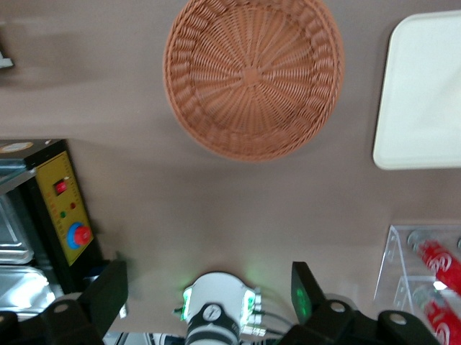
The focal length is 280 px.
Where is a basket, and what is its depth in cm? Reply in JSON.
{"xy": [253, 68], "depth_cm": 48.5}
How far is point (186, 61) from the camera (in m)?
0.484
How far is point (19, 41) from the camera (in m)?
0.512
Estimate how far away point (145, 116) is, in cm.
55.3
